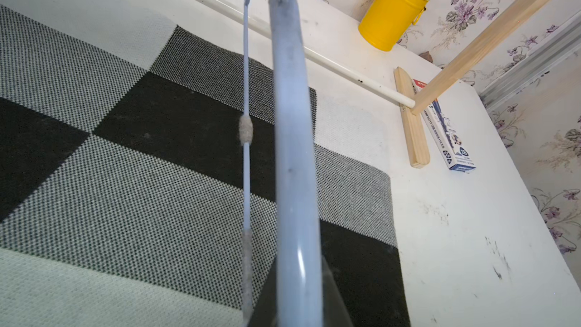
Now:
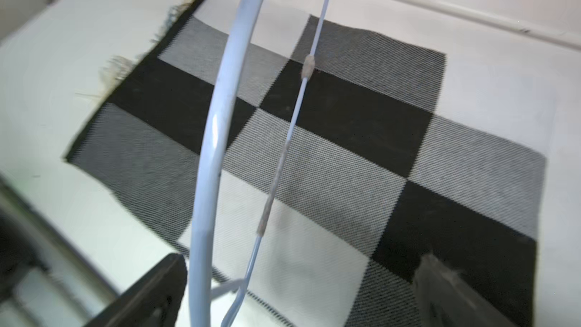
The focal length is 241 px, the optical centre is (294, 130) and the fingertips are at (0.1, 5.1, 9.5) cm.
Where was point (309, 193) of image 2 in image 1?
[185, 255]
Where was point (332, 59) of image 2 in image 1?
[208, 80]
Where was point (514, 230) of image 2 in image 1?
[384, 243]
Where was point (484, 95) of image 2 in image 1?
[347, 127]
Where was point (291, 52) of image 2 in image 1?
[151, 64]
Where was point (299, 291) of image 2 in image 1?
out of view
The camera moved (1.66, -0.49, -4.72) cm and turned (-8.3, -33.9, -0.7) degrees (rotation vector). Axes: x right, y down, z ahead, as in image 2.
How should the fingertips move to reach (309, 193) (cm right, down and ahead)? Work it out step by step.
Match in image 1: (185, 255)
Lens distortion: small
Corrected for the turn = (185, 255) rotated by (8.3, 33.9, 0.7) degrees = (335, 205)
Parallax in x = 335 - 309 = 26 px
Pixels from centre = 335 - 294 = 41 px
Depth = (focal length * move right - pixels from centre * move ahead) / parallax = (241 * 1.66 - 41 * (-4.72)) / 26 = (400.06 - (-193.52)) / 26 = 593.58 / 26 = 22.8 cm
Right of the camera ≈ 1.4 cm
Down from the camera ≈ 5.6 cm
Offset = (right, down, depth) - fingertips = (1.4, 5.6, 22.8) - (0.1, 5.1, 9.5) = (1.3, 0.5, 13.3) cm
Would closing now pinch that exact spot? no
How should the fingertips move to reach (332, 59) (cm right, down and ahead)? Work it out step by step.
Match in image 1: (208, 80)
Lens distortion: small
Corrected for the turn = (208, 80) rotated by (8.3, 33.9, 0.7) degrees = (356, 43)
Parallax in x = 356 - 332 = 24 px
Pixels from centre = 356 - 294 = 62 px
Depth = (focal length * move right - pixels from centre * move ahead) / parallax = (241 * 1.66 - 62 * (-4.72)) / 24 = (400.06 - (-292.64)) / 24 = 692.7 / 24 = 28.9 cm
Right of the camera ≈ 4.5 cm
Down from the camera ≈ -7.9 cm
Offset = (right, down, depth) - fingertips = (4.5, -7.9, 28.9) - (0.1, 5.1, 9.5) = (4.4, -13.0, 19.4) cm
Would closing now pinch that exact spot? no
